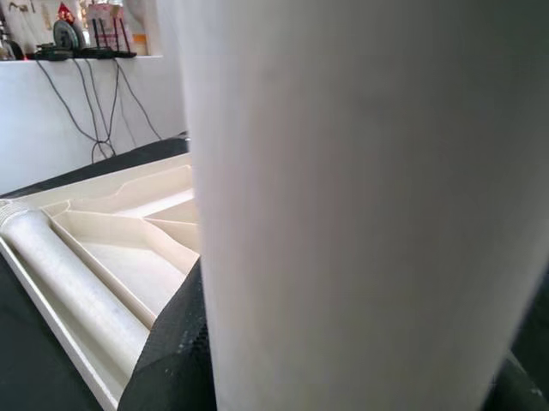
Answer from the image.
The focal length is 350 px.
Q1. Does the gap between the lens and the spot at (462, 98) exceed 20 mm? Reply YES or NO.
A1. YES.

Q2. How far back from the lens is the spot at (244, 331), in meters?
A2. Roughly 0.063 m.

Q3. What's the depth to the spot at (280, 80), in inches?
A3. Roughly 1.9 in.

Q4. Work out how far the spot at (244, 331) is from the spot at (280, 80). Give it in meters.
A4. Roughly 0.044 m.

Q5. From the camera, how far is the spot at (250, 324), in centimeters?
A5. Roughly 6.2 cm.

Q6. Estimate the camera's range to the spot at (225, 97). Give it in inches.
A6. Roughly 2.0 in.

